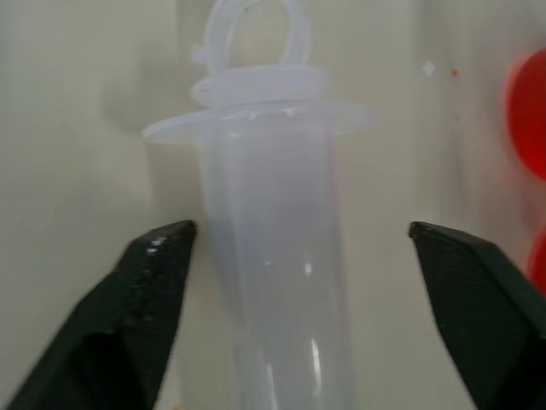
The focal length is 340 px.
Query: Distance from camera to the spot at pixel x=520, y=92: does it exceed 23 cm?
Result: No.
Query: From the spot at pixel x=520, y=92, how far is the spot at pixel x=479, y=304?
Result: 12.5 cm.
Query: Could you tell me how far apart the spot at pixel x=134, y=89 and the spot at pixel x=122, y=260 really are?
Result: 5.1 cm.
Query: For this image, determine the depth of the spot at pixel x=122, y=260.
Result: 7.1 cm.
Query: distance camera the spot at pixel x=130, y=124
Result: 9.4 cm.
